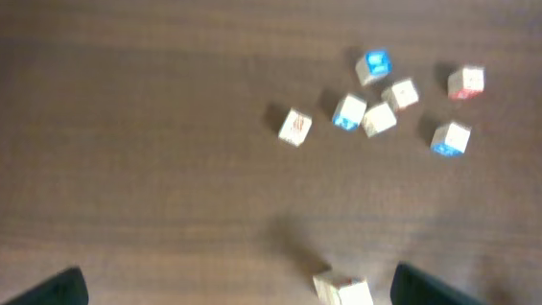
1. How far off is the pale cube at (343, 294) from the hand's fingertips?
0.255 meters
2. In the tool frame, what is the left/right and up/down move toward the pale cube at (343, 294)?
right 0.103 meters, then down 0.175 meters
